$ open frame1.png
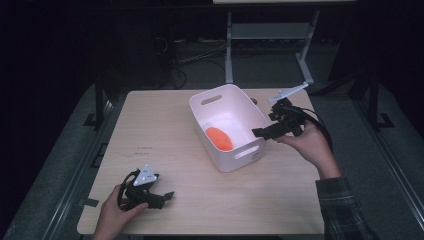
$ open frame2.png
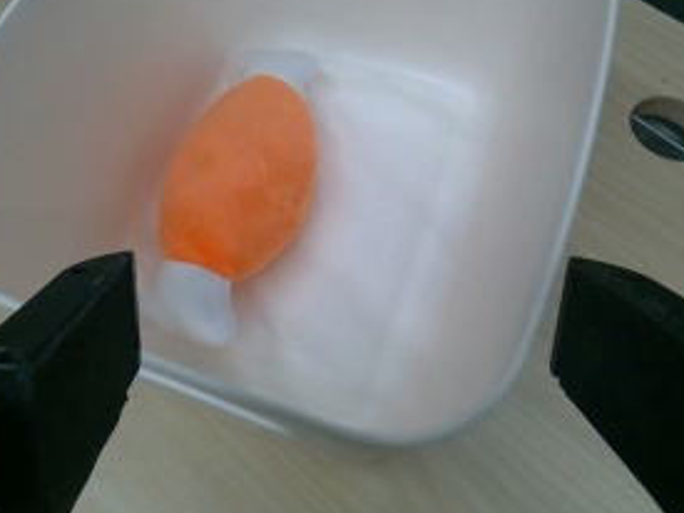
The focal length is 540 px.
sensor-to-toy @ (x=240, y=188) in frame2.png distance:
26.3 centimeters
